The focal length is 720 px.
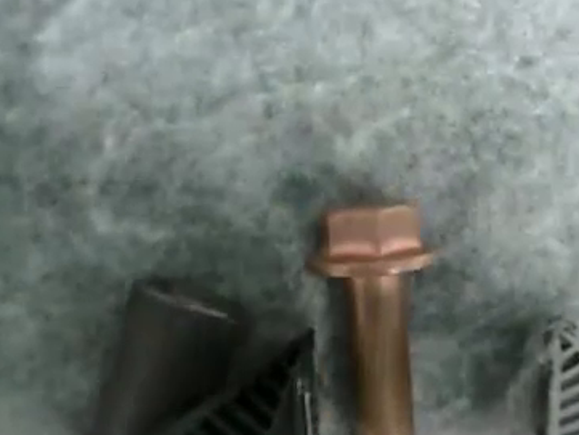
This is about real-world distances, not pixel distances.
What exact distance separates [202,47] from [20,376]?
0.057m

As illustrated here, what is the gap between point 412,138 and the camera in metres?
0.115

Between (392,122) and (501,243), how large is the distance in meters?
0.026

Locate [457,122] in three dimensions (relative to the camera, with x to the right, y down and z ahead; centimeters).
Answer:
(2.7, -1.5, 11.5)

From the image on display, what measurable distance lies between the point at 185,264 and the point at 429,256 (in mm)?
38

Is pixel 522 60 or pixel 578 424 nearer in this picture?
pixel 578 424

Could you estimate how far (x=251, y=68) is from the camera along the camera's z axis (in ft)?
0.374

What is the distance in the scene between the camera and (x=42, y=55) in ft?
0.371

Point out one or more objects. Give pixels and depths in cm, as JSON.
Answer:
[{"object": "bolt", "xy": [382, 398], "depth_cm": 10.8}]

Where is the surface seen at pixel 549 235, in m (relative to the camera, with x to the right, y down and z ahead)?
(0.043, 0.003, 0.116)

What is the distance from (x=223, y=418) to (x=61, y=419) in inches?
1.10

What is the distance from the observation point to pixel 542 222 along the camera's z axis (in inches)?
4.55

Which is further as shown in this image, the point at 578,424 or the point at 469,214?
the point at 469,214

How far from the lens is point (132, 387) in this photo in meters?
0.104

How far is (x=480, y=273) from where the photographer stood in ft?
0.378

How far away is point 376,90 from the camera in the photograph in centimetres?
11.4

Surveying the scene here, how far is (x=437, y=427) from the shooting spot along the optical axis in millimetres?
116

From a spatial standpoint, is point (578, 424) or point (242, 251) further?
point (242, 251)
